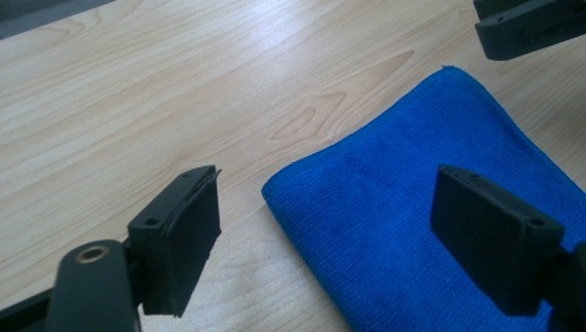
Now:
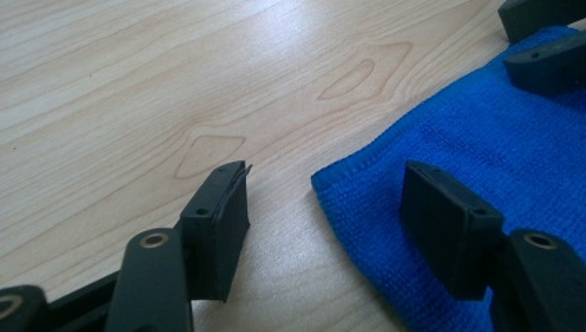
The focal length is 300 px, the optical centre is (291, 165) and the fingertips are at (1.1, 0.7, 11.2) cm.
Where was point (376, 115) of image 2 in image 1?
[312, 150]
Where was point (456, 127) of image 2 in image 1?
[367, 157]
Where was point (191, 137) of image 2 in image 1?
[179, 169]
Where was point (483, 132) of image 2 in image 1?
[383, 162]
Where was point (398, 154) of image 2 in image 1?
[327, 169]
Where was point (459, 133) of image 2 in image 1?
[368, 161]
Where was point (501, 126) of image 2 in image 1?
[396, 159]
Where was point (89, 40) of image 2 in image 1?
[104, 96]
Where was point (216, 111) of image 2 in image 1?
[197, 149]
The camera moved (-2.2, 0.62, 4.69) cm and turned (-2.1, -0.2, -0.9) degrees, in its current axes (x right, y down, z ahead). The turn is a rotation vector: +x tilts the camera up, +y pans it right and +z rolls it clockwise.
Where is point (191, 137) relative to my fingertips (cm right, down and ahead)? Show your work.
Match in image 1: (179, 169)
Lens distortion: small
Corrected for the turn = (179, 169) rotated by (2.1, 0.2, 0.9) degrees = (180, 156)
Disparity in y = 156 - 137 = 19 px
Pixels from centre = 156 - 165 = -9 px
Depth = (focal length · move down - pixels from centre · move ahead) / disparity = (300 · 0.62 - (-9) · 4.69) / 19 = (186 - (-42.21)) / 19 = 228.21 / 19 = 12.0 cm
Right of the camera = (x - centre x) · depth / focal length = (191 - 291) · 12.0 / 300 = -4.0 cm
Down from the camera = (y - centre y) · depth / focal length = (137 - 165) · 12.0 / 300 = -1.1 cm
From the fingertips = (right, down, depth) - fingertips = (-4.0, -1.1, 12.0) - (1.1, 0.7, 11.2) = (-5.1, -1.8, 0.8) cm
If I closed now, would that point be between the fingertips? no
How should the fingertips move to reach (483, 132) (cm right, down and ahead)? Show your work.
Match in image 1: (383, 162)
Lens distortion: small
Corrected for the turn = (383, 162) rotated by (2.1, 0.2, 0.9) degrees = (384, 152)
Disparity in x = 384 - 483 = -99 px
Pixels from centre = 384 - 291 = 93 px
Depth = (focal length · move right - pixels from centre · move ahead) / disparity = (300 · (-2.2) - 93 · 4.69) / (-99) = (-660 - 436.17) / (-99) = -1096.17 / (-99) = 11.1 cm
Right of the camera = (x - centre x) · depth / focal length = (483 - 291) · 11.1 / 300 = 7.1 cm
Down from the camera = (y - centre y) · depth / focal length = (132 - 165) · 11.1 / 300 = -1.2 cm
From the fingertips = (right, down, depth) - fingertips = (7.1, -1.2, 11.1) - (1.1, 0.7, 11.2) = (6.0, -1.9, -0.1) cm
If I closed now, would that point be between the fingertips? no
